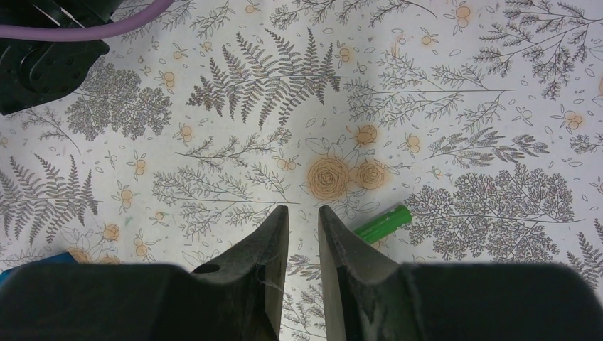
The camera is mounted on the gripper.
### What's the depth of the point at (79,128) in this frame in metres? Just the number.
0.330

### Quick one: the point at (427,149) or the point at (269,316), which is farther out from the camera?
point at (427,149)

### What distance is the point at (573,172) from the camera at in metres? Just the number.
0.280

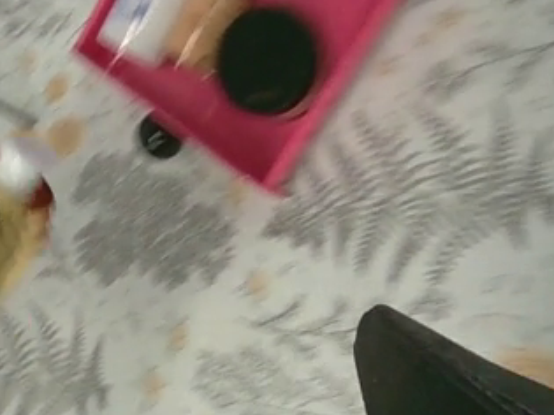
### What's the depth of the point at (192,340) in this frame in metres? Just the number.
0.464

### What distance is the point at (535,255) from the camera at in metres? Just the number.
0.398

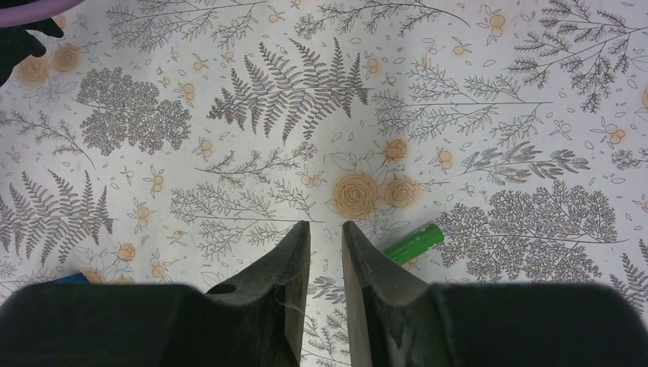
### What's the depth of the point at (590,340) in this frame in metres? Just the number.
0.030

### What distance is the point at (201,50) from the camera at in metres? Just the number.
0.327

